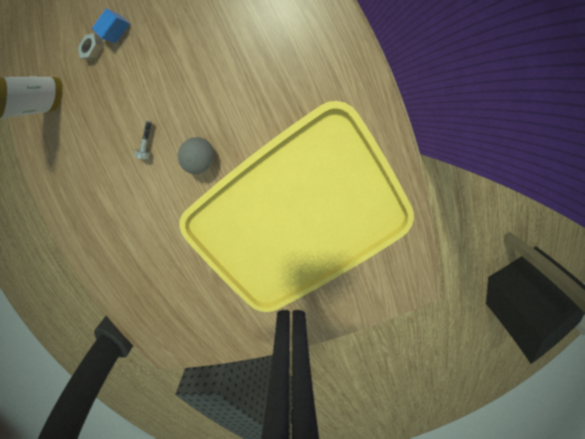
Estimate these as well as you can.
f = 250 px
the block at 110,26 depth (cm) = 16.1
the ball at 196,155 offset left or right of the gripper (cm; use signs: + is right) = -9.0
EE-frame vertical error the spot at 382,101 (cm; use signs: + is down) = -11.4
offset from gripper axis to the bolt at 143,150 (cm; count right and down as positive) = (-16.7, -6.9)
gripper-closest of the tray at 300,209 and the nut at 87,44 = tray
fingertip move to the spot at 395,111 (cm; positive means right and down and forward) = (+10.9, -10.5, +16.4)
